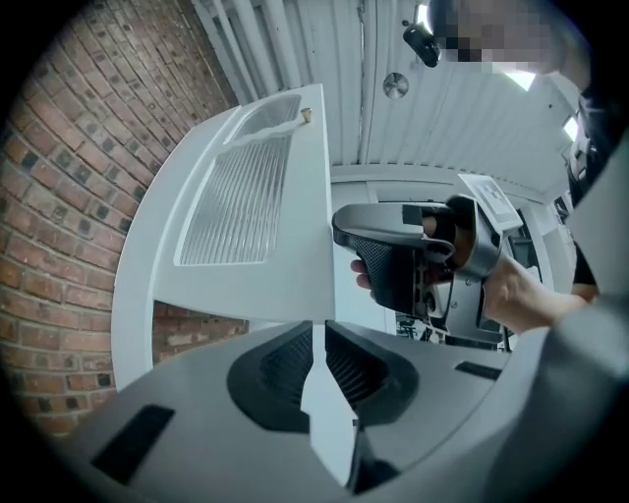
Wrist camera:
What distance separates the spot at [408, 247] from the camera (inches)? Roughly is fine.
Close to 4 in.

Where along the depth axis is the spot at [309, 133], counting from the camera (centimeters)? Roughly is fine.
The depth is 20 cm.

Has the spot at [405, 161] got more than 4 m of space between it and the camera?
No

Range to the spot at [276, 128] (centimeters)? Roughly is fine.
The camera is 24 cm from the spot at [276, 128].

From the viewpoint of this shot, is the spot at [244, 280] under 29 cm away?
Yes

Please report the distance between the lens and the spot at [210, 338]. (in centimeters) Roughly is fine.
57 cm from the camera.

